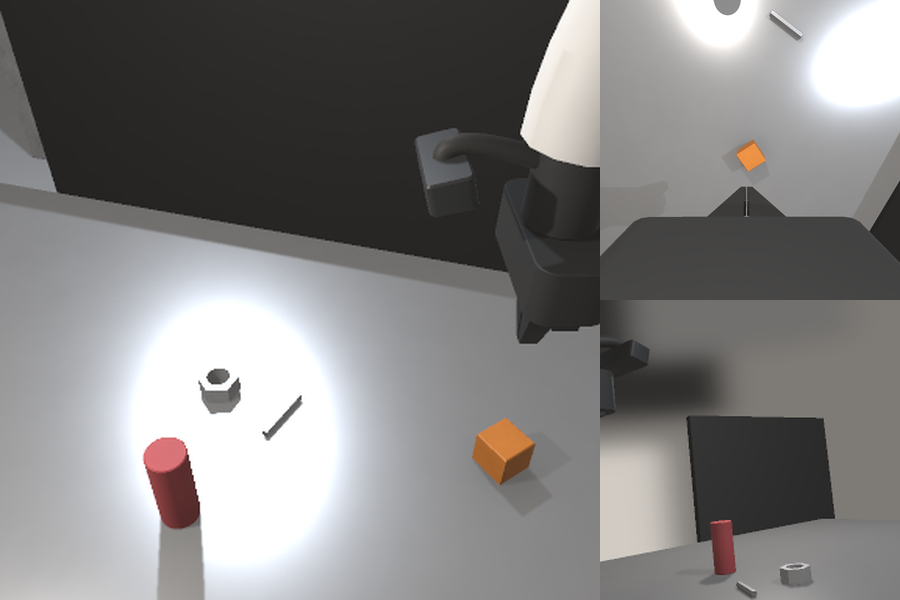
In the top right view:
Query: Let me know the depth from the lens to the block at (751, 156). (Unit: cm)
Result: ~27.6 cm
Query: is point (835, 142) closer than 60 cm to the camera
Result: yes
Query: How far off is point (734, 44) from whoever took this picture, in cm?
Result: ~26.7 cm
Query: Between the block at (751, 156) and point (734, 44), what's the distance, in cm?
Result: ~18.5 cm
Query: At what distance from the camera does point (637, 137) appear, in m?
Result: ~0.301 m
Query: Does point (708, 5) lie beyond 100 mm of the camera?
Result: yes
